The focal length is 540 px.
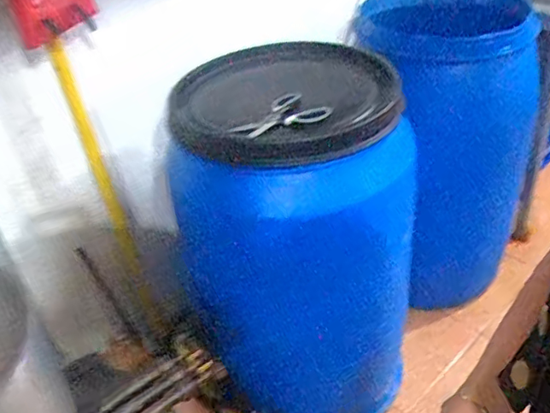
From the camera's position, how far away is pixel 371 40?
1.318 metres

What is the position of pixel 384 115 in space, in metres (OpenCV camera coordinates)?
(0.205, -0.169, 1.016)

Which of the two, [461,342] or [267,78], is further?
[461,342]

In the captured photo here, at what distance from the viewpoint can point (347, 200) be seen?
1.095 metres

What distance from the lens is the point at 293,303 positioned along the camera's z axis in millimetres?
1295

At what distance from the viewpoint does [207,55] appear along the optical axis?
5.611ft

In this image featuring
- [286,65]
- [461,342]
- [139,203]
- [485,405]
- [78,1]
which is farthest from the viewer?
[461,342]

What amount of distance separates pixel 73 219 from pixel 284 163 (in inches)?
22.34

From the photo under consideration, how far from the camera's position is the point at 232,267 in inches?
46.23

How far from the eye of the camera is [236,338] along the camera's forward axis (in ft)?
4.203

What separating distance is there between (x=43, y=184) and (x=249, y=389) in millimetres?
677

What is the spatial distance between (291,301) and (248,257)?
193 mm

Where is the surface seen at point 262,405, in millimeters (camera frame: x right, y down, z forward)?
(-30, 488, 1324)

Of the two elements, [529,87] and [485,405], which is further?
[529,87]

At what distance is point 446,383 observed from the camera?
1.577 m

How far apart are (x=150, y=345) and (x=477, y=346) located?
984mm

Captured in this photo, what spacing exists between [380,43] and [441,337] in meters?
0.899

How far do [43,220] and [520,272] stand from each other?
5.108ft

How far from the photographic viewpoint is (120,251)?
4.530 ft

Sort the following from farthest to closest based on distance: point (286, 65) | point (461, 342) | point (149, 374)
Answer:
point (461, 342) → point (286, 65) → point (149, 374)

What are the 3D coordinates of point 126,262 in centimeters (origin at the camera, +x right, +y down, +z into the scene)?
(-37.7, 14.2, 140.3)

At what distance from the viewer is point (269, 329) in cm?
130.0

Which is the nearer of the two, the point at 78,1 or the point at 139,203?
the point at 78,1
